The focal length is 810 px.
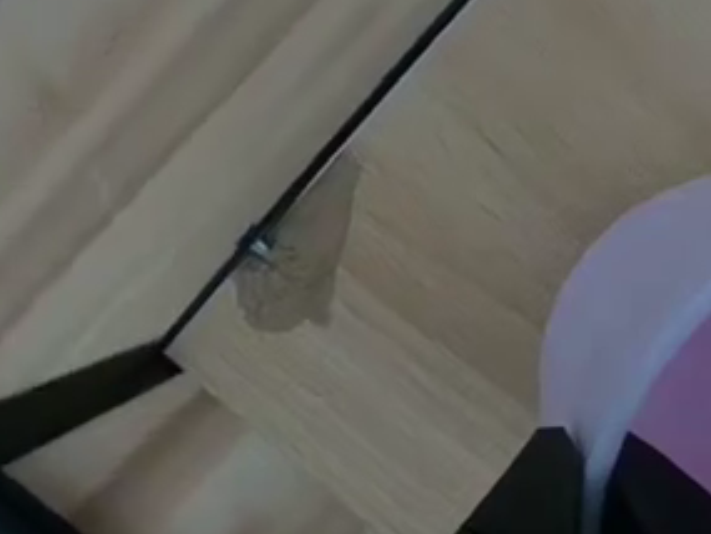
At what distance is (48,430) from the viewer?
152 mm

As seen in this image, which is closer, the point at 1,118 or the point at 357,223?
the point at 357,223

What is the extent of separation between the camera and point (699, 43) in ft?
0.557

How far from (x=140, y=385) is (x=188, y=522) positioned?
0.282 ft

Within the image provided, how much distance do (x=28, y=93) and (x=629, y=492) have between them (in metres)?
0.210

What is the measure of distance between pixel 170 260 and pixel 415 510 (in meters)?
0.101

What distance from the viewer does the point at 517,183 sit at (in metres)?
0.180

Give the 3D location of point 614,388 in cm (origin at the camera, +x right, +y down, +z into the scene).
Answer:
(2.9, 1.4, 8.8)

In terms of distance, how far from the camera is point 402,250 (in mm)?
187

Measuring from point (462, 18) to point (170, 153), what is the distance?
0.097 m

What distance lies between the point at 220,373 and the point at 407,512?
0.183ft

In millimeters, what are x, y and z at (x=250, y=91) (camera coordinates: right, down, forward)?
(-27, -47, 232)

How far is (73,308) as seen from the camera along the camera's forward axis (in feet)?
0.817

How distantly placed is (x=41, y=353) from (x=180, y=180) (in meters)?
0.066

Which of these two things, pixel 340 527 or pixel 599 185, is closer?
pixel 599 185

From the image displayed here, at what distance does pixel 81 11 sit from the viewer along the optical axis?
23.7 centimetres

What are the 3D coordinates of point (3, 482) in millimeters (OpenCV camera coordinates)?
(-100, 64, 254)

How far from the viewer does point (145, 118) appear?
0.782ft

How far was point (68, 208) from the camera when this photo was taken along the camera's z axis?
0.245m

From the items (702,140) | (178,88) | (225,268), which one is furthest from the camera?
(178,88)

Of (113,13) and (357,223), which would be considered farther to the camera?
(113,13)

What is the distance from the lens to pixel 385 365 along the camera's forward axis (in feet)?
0.627

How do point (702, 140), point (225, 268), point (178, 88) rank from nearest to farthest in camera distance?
point (702, 140)
point (225, 268)
point (178, 88)
